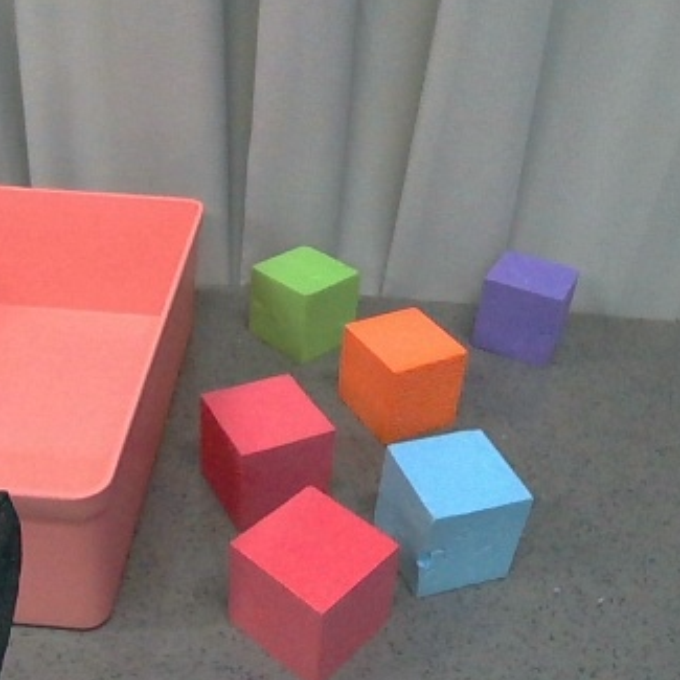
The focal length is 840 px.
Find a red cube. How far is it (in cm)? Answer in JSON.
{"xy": [312, 568], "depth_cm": 38.6}
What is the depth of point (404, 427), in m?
0.56
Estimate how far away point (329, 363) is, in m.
0.64
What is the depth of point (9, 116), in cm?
68.7
